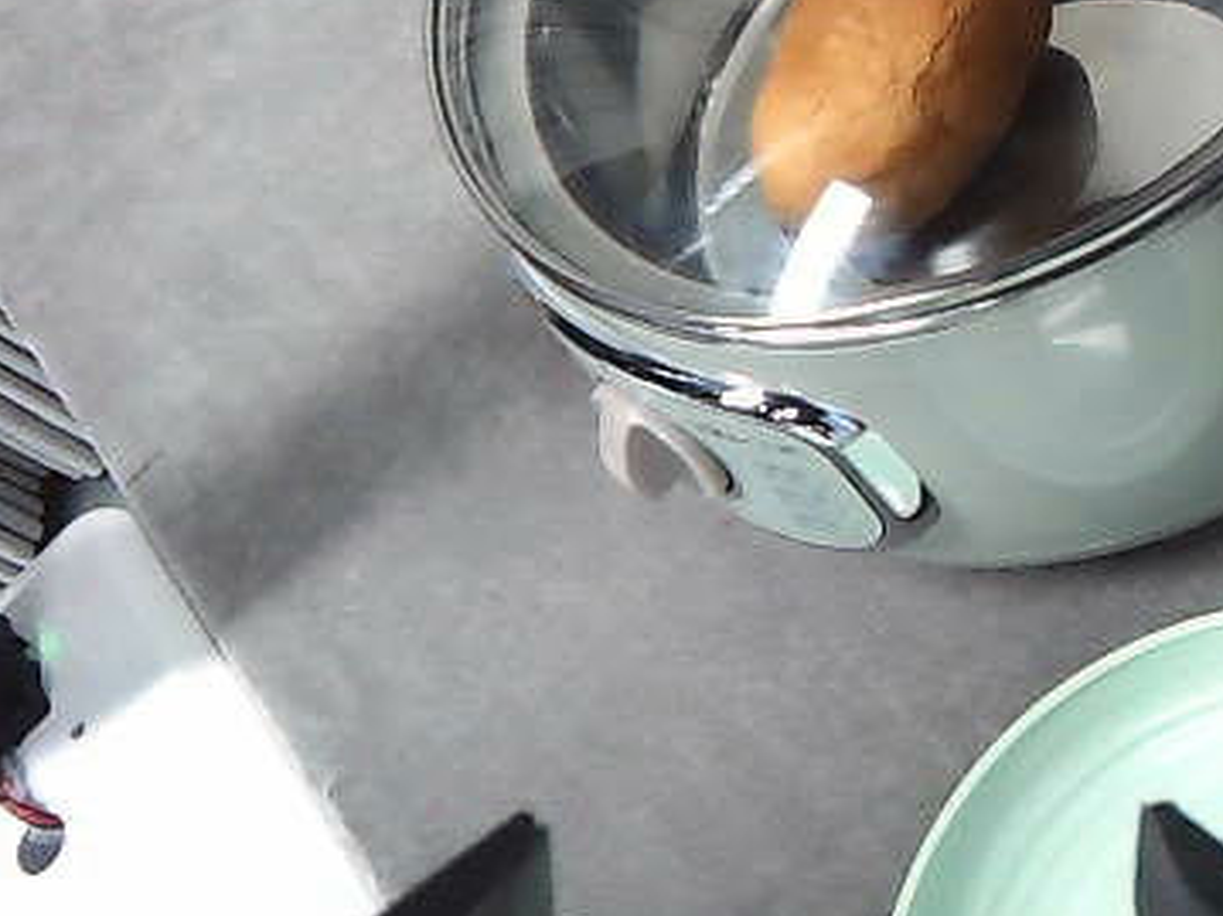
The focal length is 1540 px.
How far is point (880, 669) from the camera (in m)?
0.410
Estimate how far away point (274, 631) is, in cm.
50.1
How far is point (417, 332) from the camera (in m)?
0.530
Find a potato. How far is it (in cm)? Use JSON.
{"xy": [918, 22], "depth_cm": 35.9}
